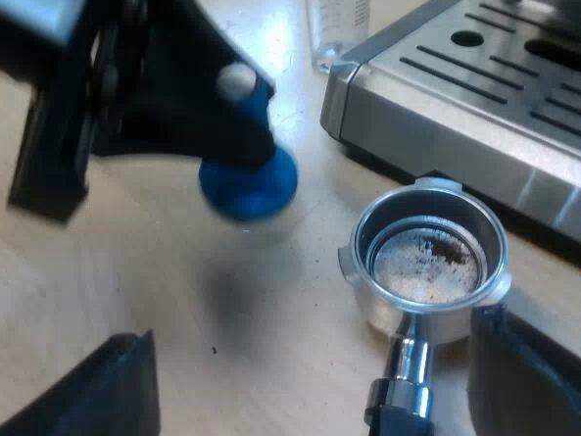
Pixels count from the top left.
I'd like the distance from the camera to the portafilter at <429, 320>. 22.1 cm
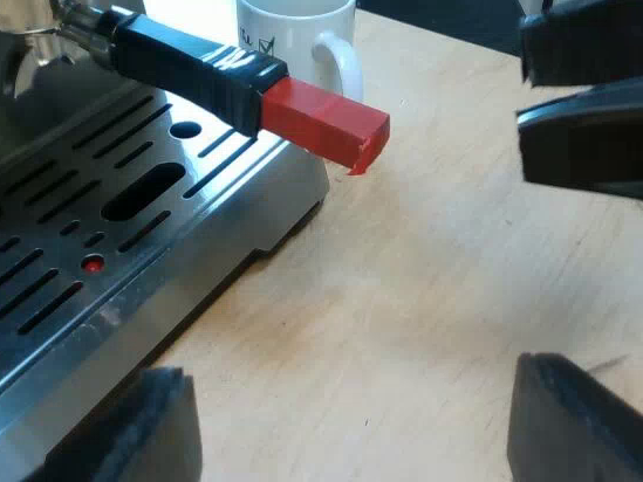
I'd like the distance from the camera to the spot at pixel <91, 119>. 42.7 cm
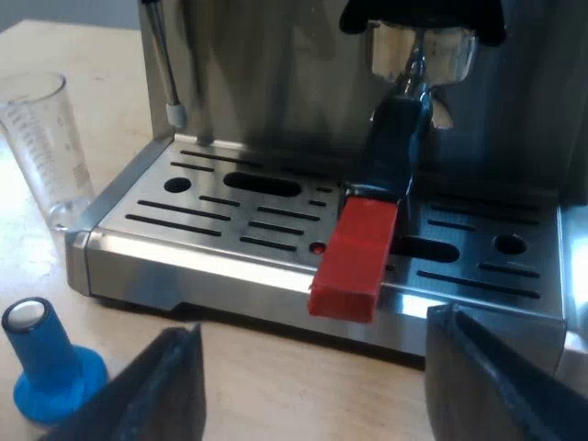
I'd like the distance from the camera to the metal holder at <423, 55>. 27.3 cm
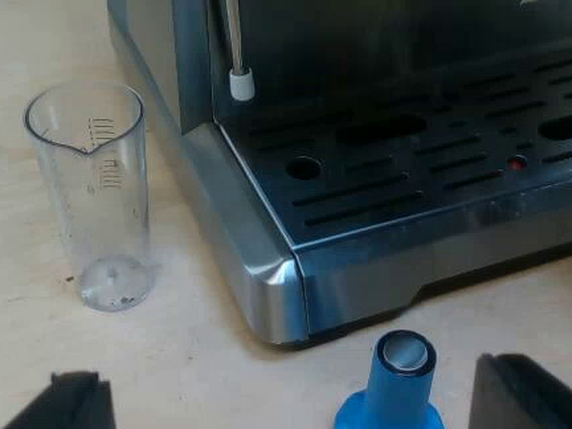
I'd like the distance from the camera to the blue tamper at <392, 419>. 33.3 cm
